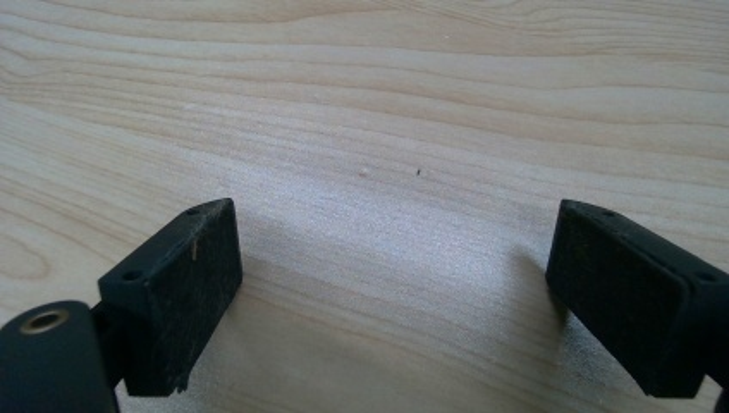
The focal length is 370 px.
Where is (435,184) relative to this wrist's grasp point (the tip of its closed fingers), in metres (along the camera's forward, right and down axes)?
(0.000, 0.013, -0.015)

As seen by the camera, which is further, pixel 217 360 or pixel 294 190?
pixel 294 190

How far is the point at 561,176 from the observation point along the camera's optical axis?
0.114 m

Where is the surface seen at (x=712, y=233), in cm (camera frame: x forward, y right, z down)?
(10.6, 10.0, 0.7)

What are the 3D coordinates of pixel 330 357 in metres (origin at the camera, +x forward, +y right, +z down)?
(0.091, -0.008, 0.037)

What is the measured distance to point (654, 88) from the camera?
0.130 meters

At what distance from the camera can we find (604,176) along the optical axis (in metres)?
0.114

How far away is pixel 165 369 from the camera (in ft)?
0.201

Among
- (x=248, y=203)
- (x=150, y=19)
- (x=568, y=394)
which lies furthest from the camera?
(x=150, y=19)

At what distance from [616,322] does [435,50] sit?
4.18 inches

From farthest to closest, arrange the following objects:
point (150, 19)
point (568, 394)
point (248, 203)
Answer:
1. point (150, 19)
2. point (248, 203)
3. point (568, 394)

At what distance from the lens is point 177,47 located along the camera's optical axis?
0.452ft

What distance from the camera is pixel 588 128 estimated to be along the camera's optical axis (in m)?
0.122

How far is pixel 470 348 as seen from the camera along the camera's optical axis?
0.092m

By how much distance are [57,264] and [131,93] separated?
61 millimetres

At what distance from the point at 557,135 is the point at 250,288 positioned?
10.6 cm

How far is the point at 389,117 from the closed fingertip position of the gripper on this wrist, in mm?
40

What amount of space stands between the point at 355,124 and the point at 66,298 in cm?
9.4

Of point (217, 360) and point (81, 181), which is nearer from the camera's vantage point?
point (217, 360)

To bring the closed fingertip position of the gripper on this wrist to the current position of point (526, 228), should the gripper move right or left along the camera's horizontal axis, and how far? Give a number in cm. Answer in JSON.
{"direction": "right", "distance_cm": 3.8}

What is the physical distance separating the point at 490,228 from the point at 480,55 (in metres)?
0.069

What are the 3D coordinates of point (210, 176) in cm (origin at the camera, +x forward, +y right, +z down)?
(11.4, -4.6, -0.9)

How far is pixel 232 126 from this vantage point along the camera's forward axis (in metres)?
0.122

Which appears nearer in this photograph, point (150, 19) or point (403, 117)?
point (403, 117)

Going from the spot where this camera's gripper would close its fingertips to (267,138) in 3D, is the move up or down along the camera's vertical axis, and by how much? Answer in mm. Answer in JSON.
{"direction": "up", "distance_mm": 30}

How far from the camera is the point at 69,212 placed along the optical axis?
0.108 meters

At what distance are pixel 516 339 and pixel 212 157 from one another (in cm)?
10.1
